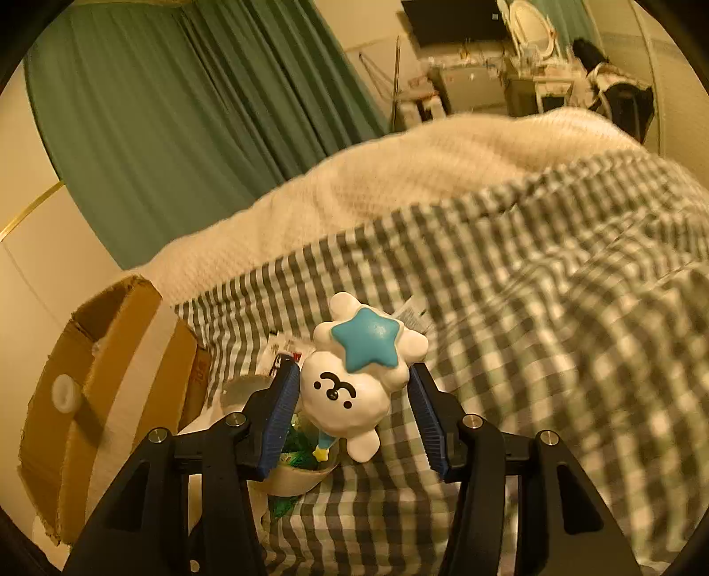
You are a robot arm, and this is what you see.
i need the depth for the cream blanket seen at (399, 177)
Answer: About 10.3 inches
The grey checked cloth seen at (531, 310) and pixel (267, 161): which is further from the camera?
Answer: Pixel (267, 161)
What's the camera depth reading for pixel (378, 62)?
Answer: About 54.0 inches
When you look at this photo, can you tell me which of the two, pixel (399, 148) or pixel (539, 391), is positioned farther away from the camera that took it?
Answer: Pixel (399, 148)
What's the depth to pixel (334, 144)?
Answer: About 73.3 inches
